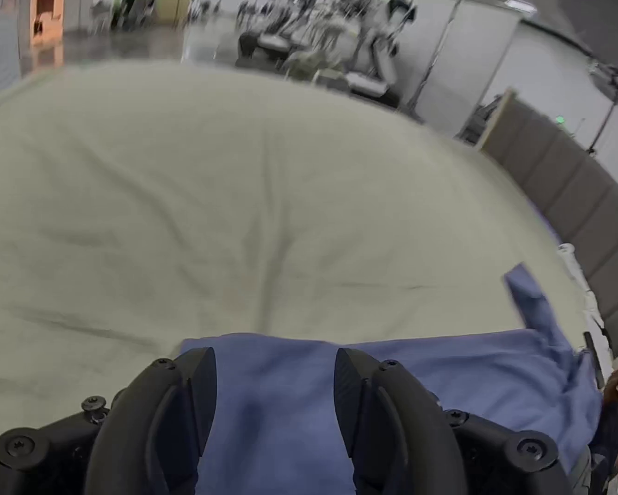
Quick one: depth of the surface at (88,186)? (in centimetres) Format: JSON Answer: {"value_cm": 22.0}
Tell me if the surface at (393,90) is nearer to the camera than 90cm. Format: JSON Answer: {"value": false}
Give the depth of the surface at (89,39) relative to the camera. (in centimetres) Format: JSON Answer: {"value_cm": 278.7}
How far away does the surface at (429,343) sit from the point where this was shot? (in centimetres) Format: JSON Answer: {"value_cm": 23.6}
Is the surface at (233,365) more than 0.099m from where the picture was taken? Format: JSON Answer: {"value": true}
